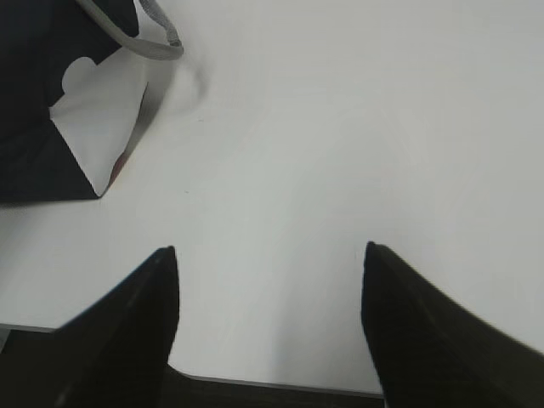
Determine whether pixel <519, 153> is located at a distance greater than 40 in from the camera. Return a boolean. false
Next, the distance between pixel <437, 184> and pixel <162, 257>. about 13.6 in
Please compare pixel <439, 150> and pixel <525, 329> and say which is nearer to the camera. pixel <525, 329>
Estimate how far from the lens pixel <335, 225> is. about 15.1 in
